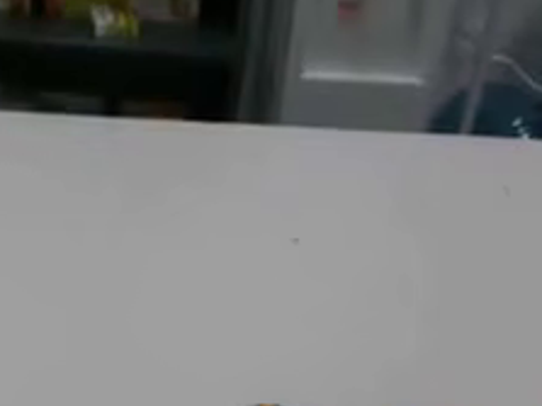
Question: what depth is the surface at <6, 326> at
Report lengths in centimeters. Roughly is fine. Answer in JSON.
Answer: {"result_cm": 29}

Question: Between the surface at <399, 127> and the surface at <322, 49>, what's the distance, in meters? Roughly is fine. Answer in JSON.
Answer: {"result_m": 0.22}

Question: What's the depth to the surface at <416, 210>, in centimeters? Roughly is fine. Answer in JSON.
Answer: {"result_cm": 41}

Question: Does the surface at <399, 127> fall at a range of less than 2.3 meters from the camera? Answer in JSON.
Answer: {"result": true}

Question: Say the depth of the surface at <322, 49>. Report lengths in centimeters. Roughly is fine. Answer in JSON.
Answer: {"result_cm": 148}

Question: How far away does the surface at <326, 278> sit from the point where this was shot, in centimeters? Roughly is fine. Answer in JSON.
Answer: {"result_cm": 35}

